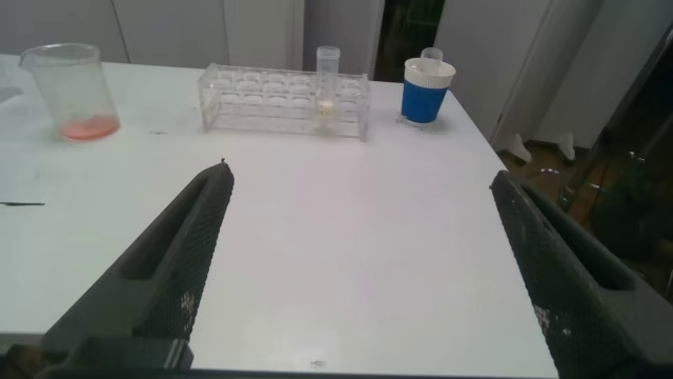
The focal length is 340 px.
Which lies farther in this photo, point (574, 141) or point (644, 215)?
point (574, 141)

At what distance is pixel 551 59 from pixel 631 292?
6.083 feet

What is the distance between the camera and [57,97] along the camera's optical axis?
411 millimetres

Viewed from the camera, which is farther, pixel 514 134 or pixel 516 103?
pixel 514 134

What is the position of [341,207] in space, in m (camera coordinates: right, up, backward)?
(0.008, -0.017, -0.391)

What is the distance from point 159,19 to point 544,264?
154.2 cm

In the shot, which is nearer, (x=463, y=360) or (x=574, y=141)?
(x=463, y=360)

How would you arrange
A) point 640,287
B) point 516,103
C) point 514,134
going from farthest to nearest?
point 514,134 → point 516,103 → point 640,287

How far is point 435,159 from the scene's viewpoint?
1.588 feet

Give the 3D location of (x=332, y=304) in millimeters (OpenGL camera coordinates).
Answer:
(-1, -97, -296)

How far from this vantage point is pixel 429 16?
259.4 centimetres

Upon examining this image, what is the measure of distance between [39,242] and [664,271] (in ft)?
6.117

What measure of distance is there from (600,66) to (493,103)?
57.4cm

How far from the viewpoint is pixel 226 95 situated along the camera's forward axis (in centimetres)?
48.1

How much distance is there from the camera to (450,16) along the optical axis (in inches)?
55.89

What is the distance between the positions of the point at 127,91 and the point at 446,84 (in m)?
0.526

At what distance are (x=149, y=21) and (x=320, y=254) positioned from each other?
1.366m

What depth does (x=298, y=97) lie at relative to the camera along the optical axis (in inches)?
19.57

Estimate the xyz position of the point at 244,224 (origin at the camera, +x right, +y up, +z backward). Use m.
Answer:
(-0.094, -0.033, -0.359)

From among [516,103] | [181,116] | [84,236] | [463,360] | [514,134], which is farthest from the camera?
[514,134]

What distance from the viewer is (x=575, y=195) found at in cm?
109.2

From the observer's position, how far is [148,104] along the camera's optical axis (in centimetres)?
54.3

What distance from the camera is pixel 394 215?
389 mm
